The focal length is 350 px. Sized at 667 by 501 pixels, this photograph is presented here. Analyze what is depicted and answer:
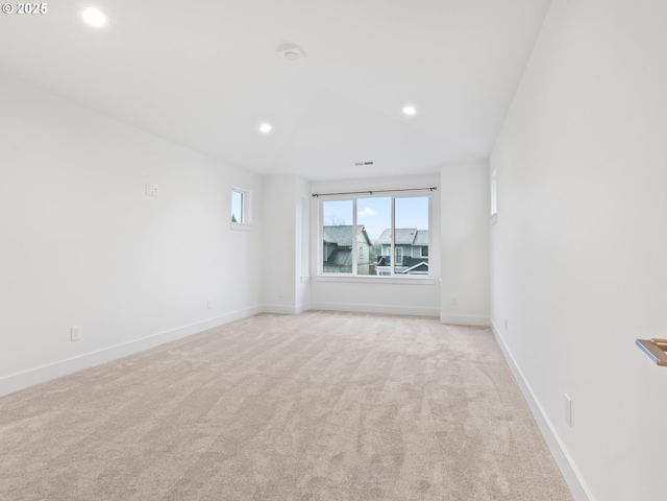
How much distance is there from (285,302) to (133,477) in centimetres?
429

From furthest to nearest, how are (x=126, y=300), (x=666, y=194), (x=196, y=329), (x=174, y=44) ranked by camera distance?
(x=196, y=329) → (x=126, y=300) → (x=174, y=44) → (x=666, y=194)

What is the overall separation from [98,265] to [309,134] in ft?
8.59

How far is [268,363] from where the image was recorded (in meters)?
3.28

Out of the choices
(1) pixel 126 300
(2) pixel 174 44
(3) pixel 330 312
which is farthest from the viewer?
(3) pixel 330 312

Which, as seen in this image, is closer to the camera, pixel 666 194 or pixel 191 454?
pixel 666 194

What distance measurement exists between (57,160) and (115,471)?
2.59 metres

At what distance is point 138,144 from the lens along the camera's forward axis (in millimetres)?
3729

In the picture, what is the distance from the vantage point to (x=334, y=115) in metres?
3.69

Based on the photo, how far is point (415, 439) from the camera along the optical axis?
1952 mm

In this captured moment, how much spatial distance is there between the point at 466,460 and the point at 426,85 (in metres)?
2.70

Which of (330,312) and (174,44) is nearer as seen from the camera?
(174,44)

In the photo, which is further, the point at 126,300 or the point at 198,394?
the point at 126,300

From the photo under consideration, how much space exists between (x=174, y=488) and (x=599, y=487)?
171cm

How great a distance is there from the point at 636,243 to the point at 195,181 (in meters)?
4.51

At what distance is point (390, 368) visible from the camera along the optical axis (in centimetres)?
315

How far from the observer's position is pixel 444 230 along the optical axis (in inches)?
206

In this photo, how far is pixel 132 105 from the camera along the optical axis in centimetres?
321

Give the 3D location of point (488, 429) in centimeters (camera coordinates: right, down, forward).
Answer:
(91, 105, 206)

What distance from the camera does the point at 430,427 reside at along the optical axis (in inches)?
82.3

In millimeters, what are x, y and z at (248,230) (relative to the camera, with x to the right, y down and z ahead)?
(-1379, -330, 5688)

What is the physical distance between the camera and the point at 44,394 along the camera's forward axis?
260 cm

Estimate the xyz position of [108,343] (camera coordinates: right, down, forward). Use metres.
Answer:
(-2.18, 0.91, 3.40)
